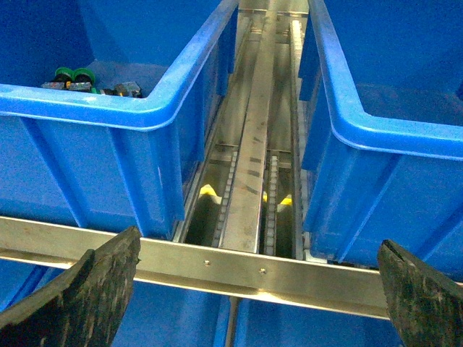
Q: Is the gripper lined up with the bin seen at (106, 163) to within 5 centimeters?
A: No
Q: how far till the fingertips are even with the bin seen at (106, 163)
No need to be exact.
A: The approach-axis offset between the TCP and the bin seen at (106, 163) is 12 centimeters.
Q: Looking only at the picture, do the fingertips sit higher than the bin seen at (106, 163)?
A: No.
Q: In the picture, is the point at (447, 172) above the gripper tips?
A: Yes.
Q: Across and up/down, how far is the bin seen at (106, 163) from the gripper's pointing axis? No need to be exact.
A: Aligning the claw with the bin seen at (106, 163) in the gripper's own frame takes 11 centimeters to the left and 3 centimeters down.
